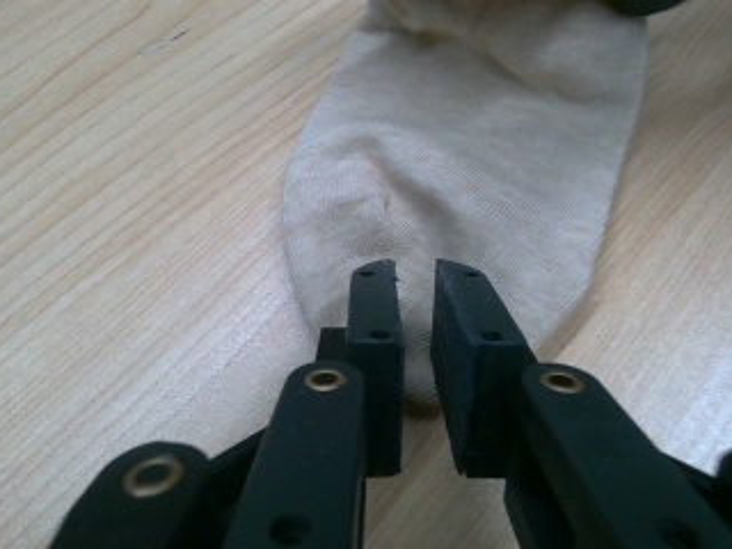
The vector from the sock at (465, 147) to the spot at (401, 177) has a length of 1.9 centimeters.
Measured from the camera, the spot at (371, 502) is 10.4 centimeters away.
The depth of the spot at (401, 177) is 12.3 centimeters.
